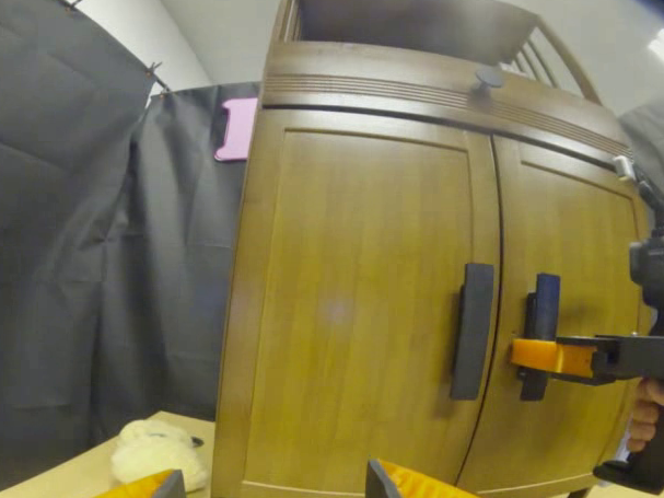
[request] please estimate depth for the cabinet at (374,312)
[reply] about 36.0 cm
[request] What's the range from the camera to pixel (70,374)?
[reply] about 89.2 cm
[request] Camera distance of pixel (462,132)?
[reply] about 39.5 cm
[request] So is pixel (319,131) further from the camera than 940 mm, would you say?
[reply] nope
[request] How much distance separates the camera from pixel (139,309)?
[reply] about 105.7 cm
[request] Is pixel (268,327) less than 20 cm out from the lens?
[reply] nope
